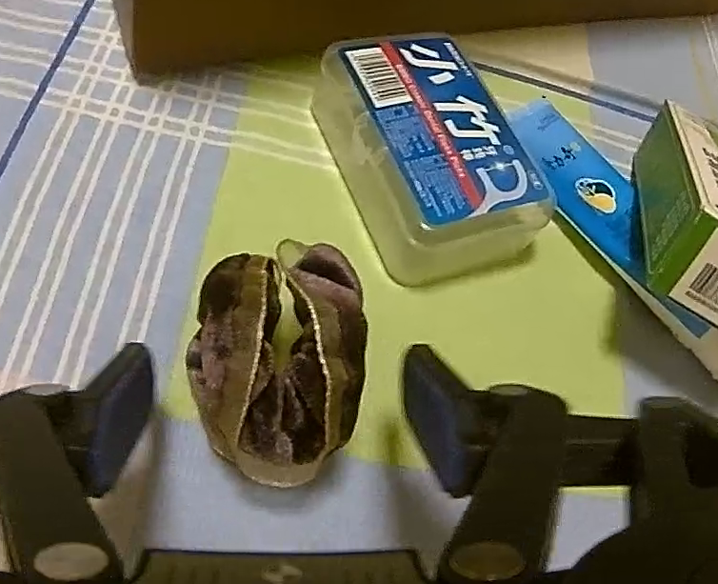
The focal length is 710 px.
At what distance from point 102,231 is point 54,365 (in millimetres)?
46

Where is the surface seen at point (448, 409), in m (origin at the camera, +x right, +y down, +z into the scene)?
(0.014, 0.019, 0.113)

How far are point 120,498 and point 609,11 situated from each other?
298 millimetres

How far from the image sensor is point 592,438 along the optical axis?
0.323 feet

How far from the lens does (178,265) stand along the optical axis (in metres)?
0.210

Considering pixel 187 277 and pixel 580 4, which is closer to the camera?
pixel 187 277

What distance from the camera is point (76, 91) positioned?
0.228m

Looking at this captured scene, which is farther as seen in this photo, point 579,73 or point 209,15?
point 579,73

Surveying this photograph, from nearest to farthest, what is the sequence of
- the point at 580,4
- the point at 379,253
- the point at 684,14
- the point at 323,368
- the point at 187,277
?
the point at 323,368 → the point at 187,277 → the point at 379,253 → the point at 580,4 → the point at 684,14

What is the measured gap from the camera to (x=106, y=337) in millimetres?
193

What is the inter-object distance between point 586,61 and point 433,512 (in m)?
0.214

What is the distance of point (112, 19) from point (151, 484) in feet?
0.572

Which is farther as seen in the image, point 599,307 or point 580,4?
point 580,4

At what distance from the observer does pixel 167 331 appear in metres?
0.199

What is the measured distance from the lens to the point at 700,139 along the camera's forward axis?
241 millimetres

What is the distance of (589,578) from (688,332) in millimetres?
196

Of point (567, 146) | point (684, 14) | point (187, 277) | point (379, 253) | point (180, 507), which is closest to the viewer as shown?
point (180, 507)

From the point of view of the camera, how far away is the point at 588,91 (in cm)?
29.5

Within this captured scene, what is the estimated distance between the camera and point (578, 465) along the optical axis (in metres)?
0.098

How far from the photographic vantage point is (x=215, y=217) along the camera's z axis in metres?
0.221

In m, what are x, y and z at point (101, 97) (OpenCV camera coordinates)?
(-0.090, -0.067, 0.229)

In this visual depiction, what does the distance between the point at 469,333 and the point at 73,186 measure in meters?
0.135

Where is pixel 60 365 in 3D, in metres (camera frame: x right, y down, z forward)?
(-0.082, 0.022, 0.186)
